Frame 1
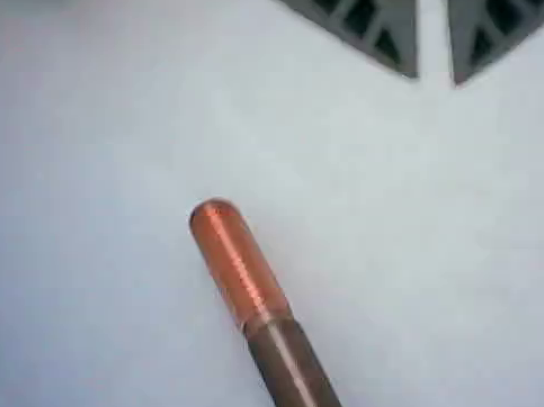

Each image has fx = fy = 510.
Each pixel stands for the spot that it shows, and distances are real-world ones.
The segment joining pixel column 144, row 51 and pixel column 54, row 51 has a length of 2.6 centimeters.
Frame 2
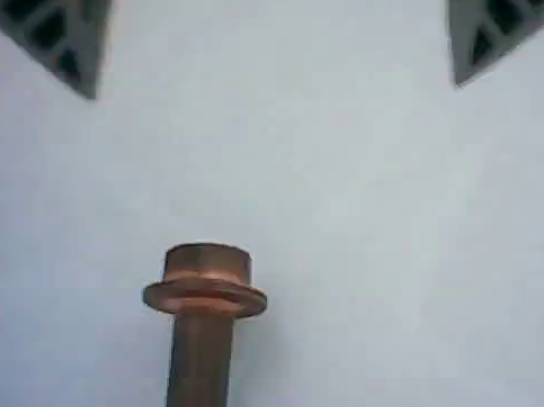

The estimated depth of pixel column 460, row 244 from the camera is 21.4 centimeters.
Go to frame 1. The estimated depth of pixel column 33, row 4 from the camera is 14.6 centimeters.
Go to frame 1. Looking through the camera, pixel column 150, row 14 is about 15.0 centimeters away.
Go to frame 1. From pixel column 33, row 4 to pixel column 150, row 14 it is 3.3 centimeters.
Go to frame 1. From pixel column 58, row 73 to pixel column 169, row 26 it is 3.6 centimeters.
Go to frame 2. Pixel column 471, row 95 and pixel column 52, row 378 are 22.5 centimeters apart.
